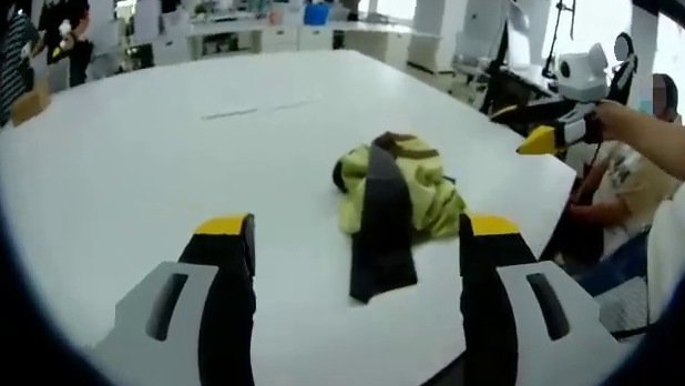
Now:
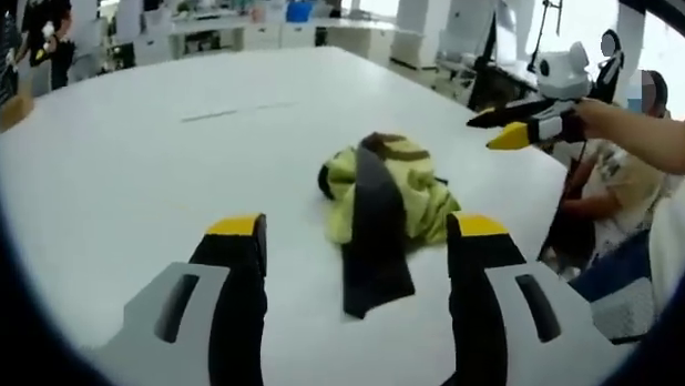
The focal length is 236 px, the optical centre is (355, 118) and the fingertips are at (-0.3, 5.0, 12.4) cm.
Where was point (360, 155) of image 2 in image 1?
[373, 153]
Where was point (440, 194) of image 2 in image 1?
[446, 191]
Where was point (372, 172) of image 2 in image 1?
[383, 169]
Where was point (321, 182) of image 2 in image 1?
[336, 177]
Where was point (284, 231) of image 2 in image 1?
[296, 222]
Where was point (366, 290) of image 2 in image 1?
[372, 277]
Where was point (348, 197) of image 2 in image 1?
[359, 191]
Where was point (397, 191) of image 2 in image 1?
[405, 186]
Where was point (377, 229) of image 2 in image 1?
[385, 221]
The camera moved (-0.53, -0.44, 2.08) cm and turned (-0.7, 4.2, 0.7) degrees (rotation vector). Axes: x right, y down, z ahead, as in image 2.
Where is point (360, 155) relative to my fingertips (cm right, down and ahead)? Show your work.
Same point in image 1: (373, 153)
Lens distortion: small
Without the rotation = (373, 153) rotated by (0.7, -4.2, -0.7) degrees = (356, 150)
Disparity in y = 150 - 155 = -5 px, too small to triangulate
Depth ≈ 28.1 cm
Right of the camera = (x - centre x) · depth / focal length = (360 - 355) · 28.1 / 236 = 0.6 cm
Down from the camera = (y - centre y) · depth / focal length = (155 - 118) · 28.1 / 236 = 4.4 cm
From the fingertips = (right, down, depth) - fingertips = (0.6, 4.4, 28.1) - (-0.3, 5.0, 12.4) = (0.9, -0.6, 15.7) cm
Between the fingers? no
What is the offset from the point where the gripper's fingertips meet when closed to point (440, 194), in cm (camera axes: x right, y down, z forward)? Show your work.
Same point in image 1: (446, 191)
Lens distortion: too large to triangulate
Depth ≈ 26.1 cm
Right of the camera ≈ 10.3 cm
Down from the camera ≈ 9.2 cm
From the fingertips = (right, down, depth) - fingertips = (10.3, 9.2, 26.1) - (-0.3, 5.0, 12.4) = (10.6, 4.2, 13.7) cm
Between the fingers? no
